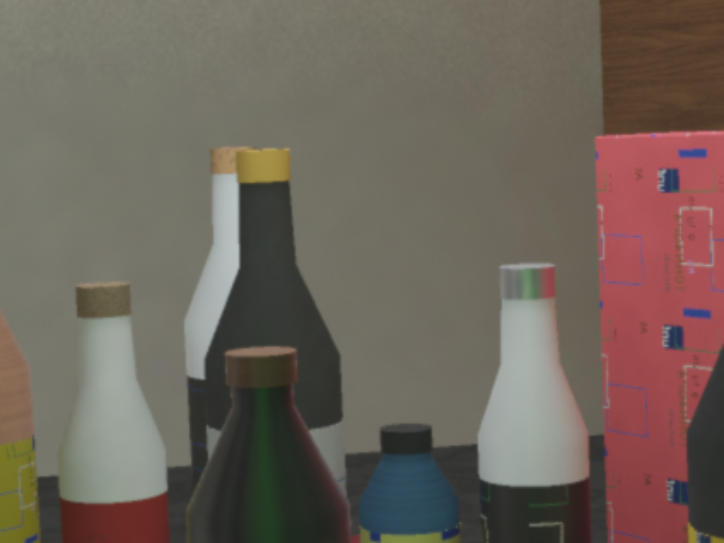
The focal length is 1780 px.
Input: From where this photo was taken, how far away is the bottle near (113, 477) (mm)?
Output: 955 mm
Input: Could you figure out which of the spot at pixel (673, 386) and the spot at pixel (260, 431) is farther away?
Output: The spot at pixel (673, 386)
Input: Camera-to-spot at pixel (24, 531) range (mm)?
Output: 959 mm
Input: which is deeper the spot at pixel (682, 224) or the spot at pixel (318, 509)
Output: The spot at pixel (682, 224)
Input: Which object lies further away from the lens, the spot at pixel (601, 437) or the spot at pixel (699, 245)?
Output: The spot at pixel (601, 437)
